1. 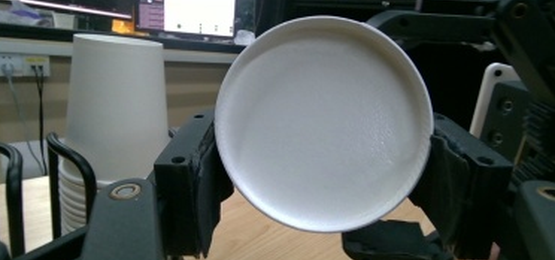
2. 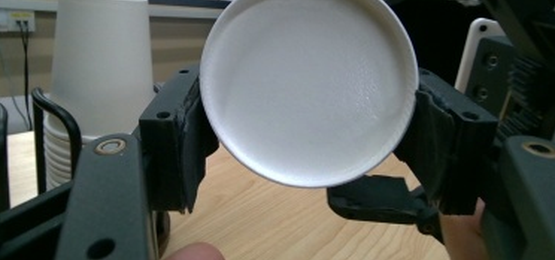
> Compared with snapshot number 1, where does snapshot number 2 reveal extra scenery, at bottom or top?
bottom
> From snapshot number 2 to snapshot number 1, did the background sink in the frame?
yes
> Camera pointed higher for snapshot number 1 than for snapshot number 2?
yes
